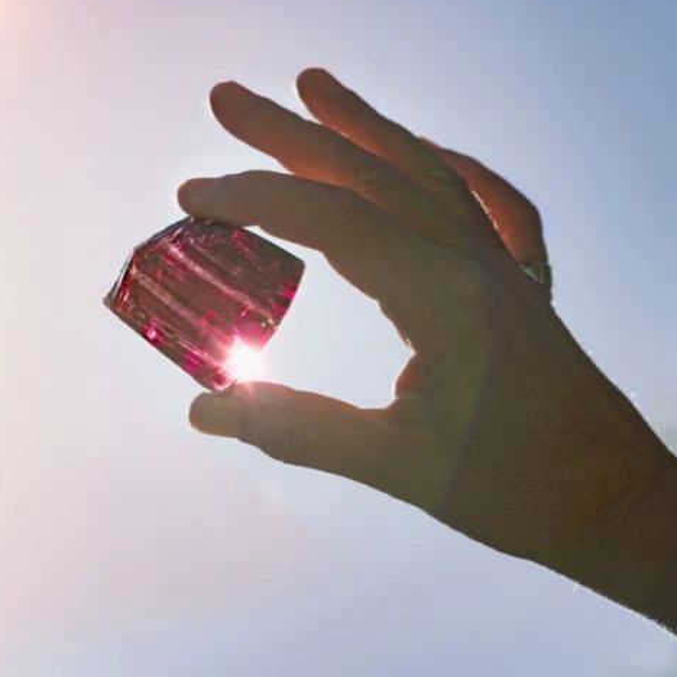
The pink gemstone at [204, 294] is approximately 4.4 centimeters in width.
